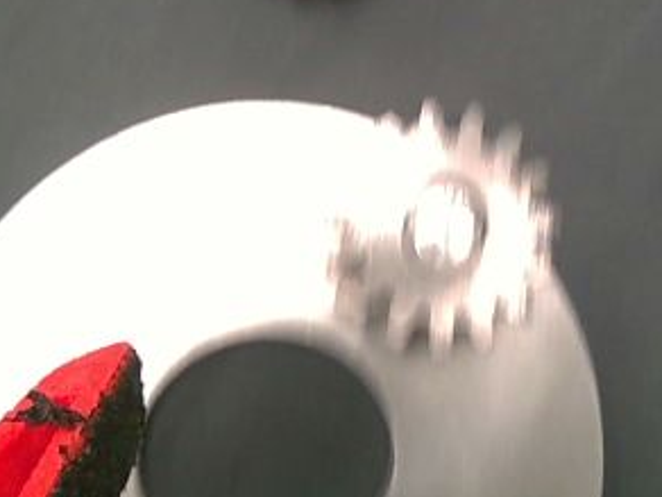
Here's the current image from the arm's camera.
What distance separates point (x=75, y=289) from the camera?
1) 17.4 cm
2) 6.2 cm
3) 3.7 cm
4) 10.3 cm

1)

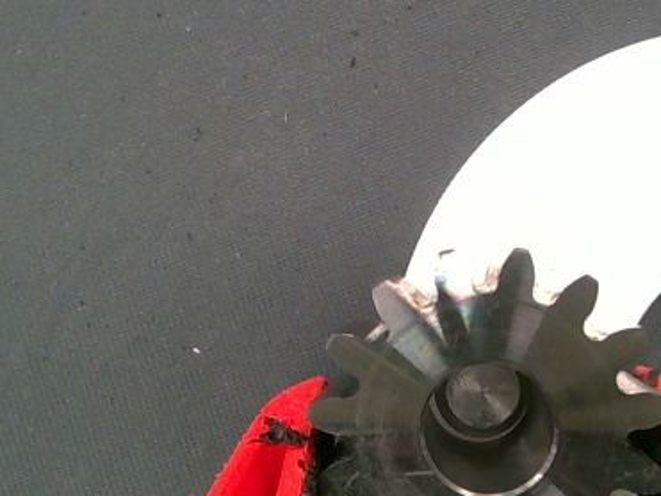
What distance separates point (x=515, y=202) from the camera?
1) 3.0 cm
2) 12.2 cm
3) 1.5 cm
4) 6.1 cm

2)

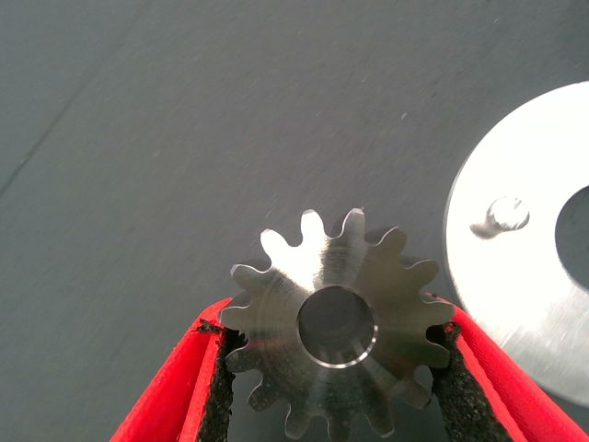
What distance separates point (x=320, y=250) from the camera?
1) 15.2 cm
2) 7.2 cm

2)

